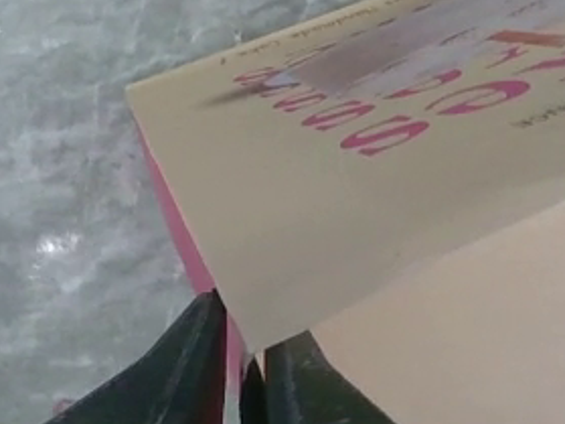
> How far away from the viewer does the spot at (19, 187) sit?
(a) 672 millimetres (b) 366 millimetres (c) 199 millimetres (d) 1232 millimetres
b
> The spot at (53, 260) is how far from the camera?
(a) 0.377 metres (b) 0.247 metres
a
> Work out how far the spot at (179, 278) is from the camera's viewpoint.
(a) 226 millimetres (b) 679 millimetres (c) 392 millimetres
c
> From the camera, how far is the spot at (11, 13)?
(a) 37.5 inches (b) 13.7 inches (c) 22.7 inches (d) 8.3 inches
b
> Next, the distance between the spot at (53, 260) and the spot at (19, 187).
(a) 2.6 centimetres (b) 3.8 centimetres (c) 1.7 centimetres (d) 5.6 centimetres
b
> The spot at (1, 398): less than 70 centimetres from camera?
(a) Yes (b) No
a
